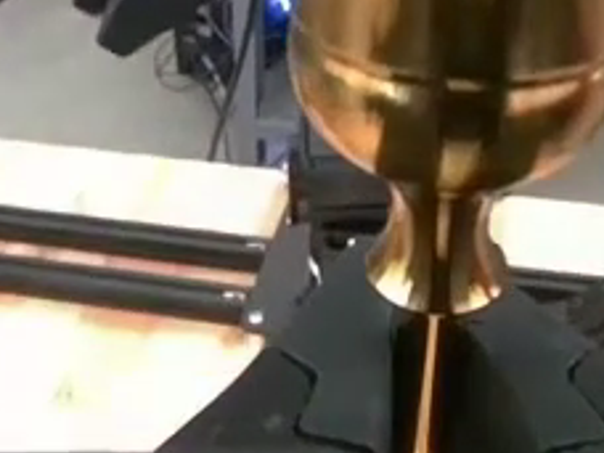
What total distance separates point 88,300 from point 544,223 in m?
0.349

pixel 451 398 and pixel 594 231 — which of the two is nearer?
pixel 451 398

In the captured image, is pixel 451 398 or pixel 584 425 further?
pixel 451 398

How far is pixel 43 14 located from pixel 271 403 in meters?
3.385

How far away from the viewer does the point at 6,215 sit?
673 millimetres

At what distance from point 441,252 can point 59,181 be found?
0.693 metres

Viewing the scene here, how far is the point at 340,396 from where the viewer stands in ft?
0.222

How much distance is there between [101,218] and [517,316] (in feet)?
2.023

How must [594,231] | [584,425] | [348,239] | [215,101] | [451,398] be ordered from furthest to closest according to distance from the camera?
[215,101] > [594,231] > [348,239] > [451,398] > [584,425]

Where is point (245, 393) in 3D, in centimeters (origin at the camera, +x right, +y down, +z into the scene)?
(-0.4, 1.3, 6.9)

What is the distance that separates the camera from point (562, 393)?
0.067 metres

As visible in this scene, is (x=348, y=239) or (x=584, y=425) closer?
(x=584, y=425)

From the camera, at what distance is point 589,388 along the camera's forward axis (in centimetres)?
6.8

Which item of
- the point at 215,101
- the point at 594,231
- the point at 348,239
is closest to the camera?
the point at 348,239

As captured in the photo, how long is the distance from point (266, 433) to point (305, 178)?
1.459 ft

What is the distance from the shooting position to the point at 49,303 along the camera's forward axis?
626 mm

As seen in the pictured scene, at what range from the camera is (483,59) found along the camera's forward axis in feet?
0.224

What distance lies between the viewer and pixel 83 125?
252.7cm

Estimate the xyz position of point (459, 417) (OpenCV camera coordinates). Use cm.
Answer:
(1.5, 1.8, 8.2)

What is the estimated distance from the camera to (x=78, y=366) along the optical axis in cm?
58.0

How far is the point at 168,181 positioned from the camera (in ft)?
2.428

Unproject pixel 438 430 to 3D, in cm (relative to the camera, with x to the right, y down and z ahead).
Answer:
(1.4, 2.0, 8.9)
